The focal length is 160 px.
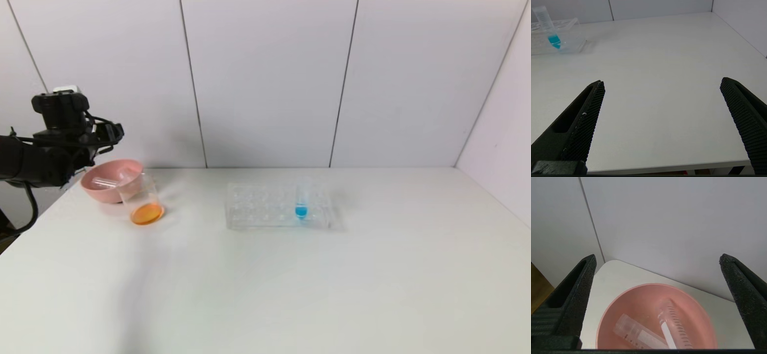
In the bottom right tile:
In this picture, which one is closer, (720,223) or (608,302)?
(720,223)

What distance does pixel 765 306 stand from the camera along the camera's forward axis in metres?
0.075

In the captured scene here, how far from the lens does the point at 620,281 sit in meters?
0.347

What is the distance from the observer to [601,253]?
0.384m

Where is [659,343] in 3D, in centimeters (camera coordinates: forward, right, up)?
(22.9, 1.5, -11.3)

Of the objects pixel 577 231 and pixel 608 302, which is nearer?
pixel 608 302

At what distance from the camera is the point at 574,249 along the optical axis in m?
0.419

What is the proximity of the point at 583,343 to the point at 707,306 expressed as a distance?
23.6 centimetres

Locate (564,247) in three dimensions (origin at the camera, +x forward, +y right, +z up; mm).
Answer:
(431, -232, 51)

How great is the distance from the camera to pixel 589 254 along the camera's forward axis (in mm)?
409

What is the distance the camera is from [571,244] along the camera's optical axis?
0.406 metres

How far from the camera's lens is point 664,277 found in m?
0.352

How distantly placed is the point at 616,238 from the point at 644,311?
0.506 feet

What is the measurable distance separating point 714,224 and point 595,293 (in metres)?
0.257

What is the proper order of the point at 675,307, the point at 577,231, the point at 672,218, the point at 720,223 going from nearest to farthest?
1. the point at 720,223
2. the point at 672,218
3. the point at 675,307
4. the point at 577,231

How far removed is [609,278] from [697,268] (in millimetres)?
190

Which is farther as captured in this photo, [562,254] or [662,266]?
[562,254]

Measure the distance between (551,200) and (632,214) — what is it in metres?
0.180

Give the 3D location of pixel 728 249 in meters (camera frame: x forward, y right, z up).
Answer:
(0.237, 0.118, 0.024)

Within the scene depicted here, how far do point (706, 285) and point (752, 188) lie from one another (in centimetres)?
19.5

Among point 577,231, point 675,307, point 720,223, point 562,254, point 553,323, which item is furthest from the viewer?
point 562,254

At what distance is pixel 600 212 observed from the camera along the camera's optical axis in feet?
0.921

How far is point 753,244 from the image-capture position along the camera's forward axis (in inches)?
8.46
